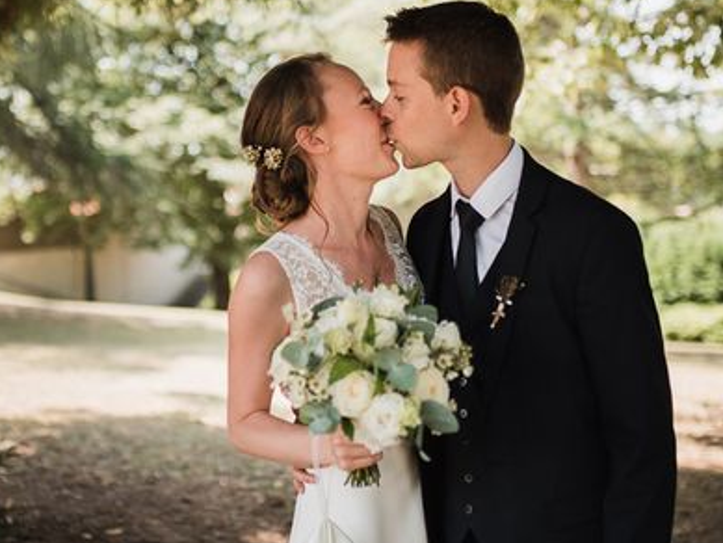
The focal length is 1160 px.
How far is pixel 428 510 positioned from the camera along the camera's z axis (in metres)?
3.29

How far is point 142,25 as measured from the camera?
21482 millimetres

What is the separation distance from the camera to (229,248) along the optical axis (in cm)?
2647

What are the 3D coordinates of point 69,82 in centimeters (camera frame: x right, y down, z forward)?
(-582, -376, 2264)

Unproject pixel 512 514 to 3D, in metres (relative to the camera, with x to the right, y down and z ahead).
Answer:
(0.38, 0.62, 3.02)

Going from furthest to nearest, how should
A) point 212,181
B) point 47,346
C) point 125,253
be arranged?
point 125,253
point 212,181
point 47,346

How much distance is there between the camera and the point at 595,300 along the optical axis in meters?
2.87

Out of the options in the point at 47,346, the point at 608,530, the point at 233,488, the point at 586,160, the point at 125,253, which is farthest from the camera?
the point at 125,253

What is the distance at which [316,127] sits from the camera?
3504 millimetres

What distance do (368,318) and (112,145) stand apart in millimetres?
19800

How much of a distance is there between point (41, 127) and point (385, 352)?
18.5 m

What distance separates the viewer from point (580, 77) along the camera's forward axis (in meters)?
13.2

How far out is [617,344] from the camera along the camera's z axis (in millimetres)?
2848

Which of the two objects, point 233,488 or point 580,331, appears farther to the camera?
point 233,488

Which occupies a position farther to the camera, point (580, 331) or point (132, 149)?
point (132, 149)

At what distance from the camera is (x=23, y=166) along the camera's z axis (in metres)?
19.6

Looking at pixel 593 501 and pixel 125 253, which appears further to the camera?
pixel 125 253

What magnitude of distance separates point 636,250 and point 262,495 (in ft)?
20.6

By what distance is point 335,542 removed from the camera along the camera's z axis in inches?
118

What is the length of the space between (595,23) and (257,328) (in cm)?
843

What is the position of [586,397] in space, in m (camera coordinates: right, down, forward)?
(0.57, 0.32, 3.00)

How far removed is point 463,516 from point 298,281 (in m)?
0.77

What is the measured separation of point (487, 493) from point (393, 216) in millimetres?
1134
